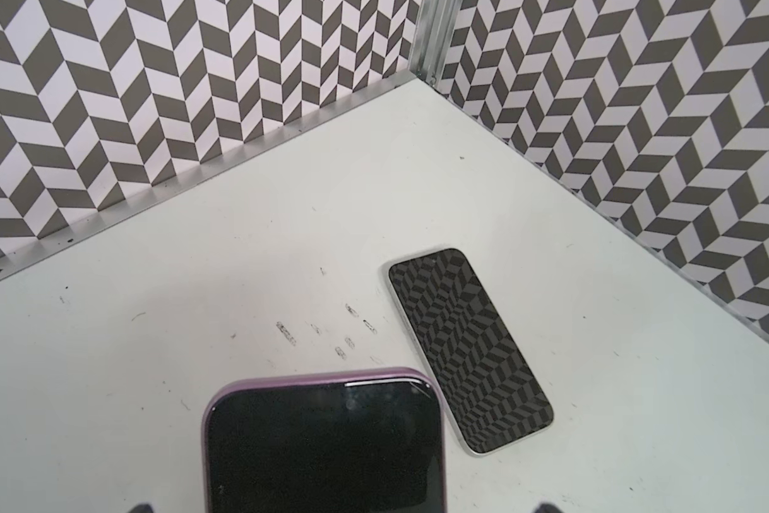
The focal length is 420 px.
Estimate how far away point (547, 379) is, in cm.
31.7
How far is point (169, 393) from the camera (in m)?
0.286
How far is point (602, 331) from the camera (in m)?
0.345
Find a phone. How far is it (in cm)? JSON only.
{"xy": [494, 394], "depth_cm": 30.0}
